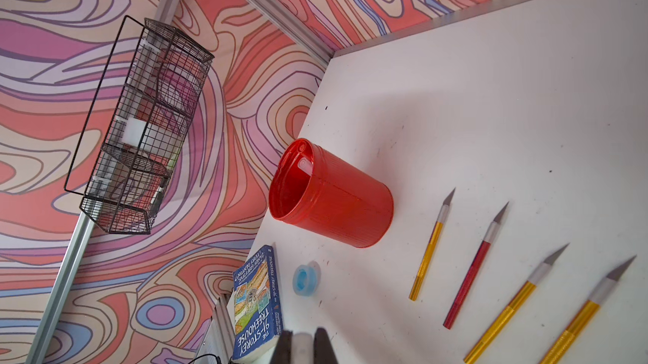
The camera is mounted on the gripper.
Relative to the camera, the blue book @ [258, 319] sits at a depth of 0.523 metres.
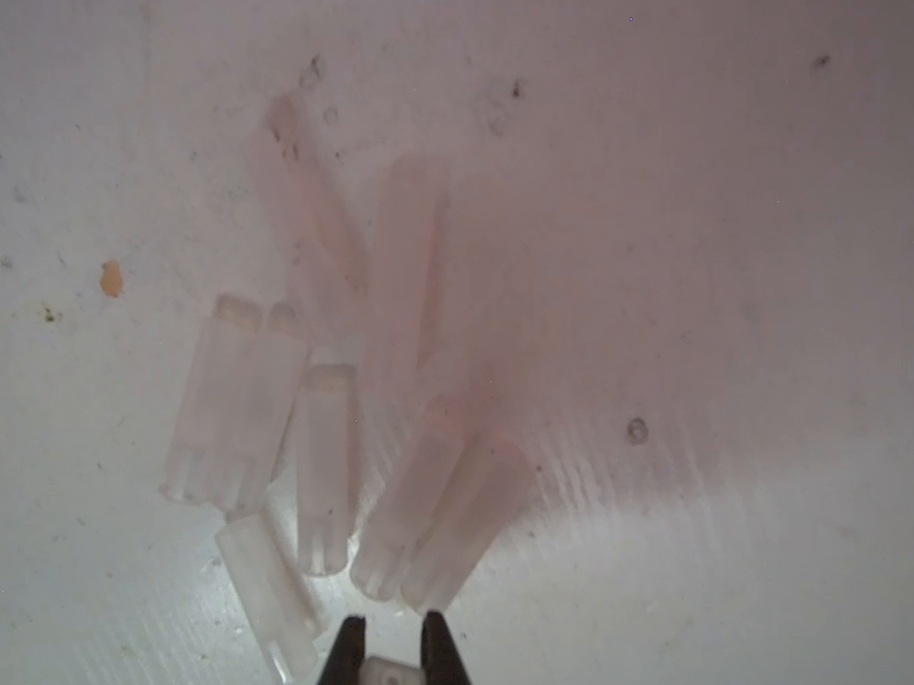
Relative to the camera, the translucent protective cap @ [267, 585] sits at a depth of 0.128 metres.
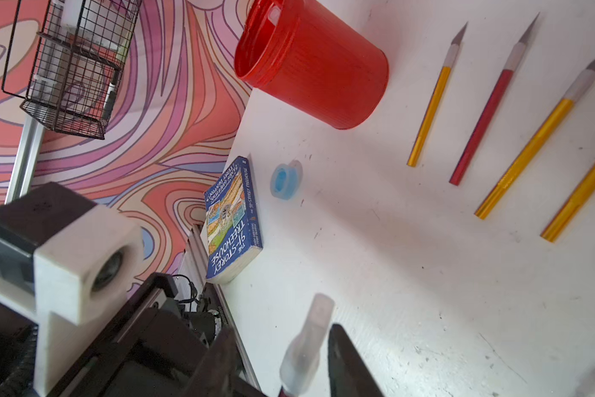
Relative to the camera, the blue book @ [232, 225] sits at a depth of 0.526 metres.
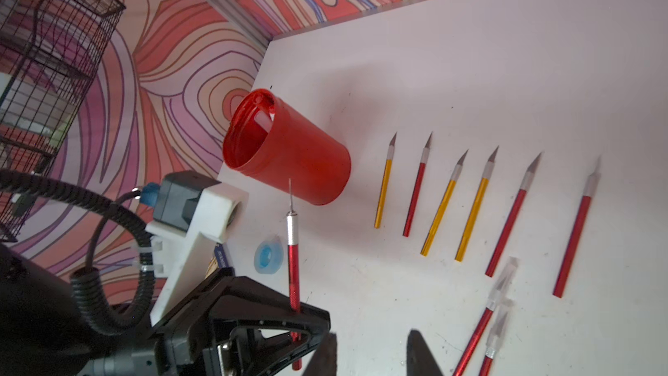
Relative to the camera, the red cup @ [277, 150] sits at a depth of 0.331 metres.
